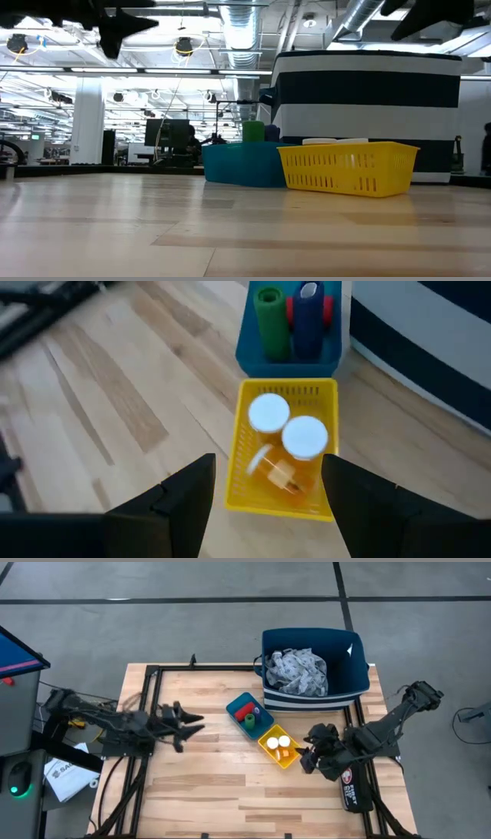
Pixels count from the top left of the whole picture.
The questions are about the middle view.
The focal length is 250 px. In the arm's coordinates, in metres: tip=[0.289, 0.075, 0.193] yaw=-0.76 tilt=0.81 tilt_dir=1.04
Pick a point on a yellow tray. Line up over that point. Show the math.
Yellow tray: pixel (247, 483)
Going straight down, the gripper lands at: (294, 504)
Gap right in the picture ≈ -0.055 m
Gap up in the picture ≈ 0.028 m
Picture right, in the arm's axes = (cos(yaw), sin(yaw)) = (cos(-0.76), sin(-0.76)) = (0.725, -0.689)
Picture up, in the arm's axes = (-sin(yaw), cos(yaw)) = (0.689, 0.725)
Move = gap right * picture right + gap up * picture up = -0.055 * (0.725, -0.689) + 0.028 * (0.689, 0.725) = (-0.021, 0.058) m
Goal = tip + move = (0.289, 0.075) + (-0.021, 0.058) = (0.268, 0.133) m
Distance to move = sqrt((-0.021)^2 + 0.058^2) = 0.062 m
Lined up before moving (within 0.02 m)? 0.062 >= 0.02, so no
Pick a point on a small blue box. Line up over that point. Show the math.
Small blue box: pixel (277, 369)
Going straight down, the gripper lands at: (294, 504)
Gap right in the picture ≈ -0.005 m
Gap up in the picture ≈ 0.151 m
Picture right, in the arm's axes = (cos(yaw), sin(yaw)) = (cos(-0.76), sin(-0.76)) = (0.725, -0.689)
Picture up, in the arm's axes = (-sin(yaw), cos(yaw)) = (0.689, 0.725)
Move = gap right * picture right + gap up * picture up = -0.005 * (0.725, -0.689) + 0.151 * (0.689, 0.725) = (0.100, 0.113) m
Goal = tip + move = (0.289, 0.075) + (0.100, 0.113) = (0.389, 0.188) m
Distance to move = sqrt(0.100^2 + 0.113^2) = 0.151 m
Lined up before moving (within 0.02 m)? 0.151 >= 0.02, so no
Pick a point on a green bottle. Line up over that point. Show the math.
Green bottle: pixel (269, 312)
Going straight down, the gripper lands at: (294, 504)
Gap right in the picture ≈ -0.008 m
Gap up in the picture ≈ 0.204 m
Picture right, in the arm's axes = (cos(yaw), sin(yaw)) = (cos(-0.76), sin(-0.76)) = (0.725, -0.689)
Picture up, in the arm's axes = (-sin(yaw), cos(yaw)) = (0.689, 0.725)
Move = gap right * picture right + gap up * picture up = -0.008 * (0.725, -0.689) + 0.204 * (0.689, 0.725) = (0.135, 0.153) m
Goal = tip + move = (0.289, 0.075) + (0.135, 0.153) = (0.424, 0.228) m
Distance to move = sqrt(0.135^2 + 0.153^2) = 0.204 m
Lined up before moving (within 0.02 m)? 0.204 >= 0.02, so no
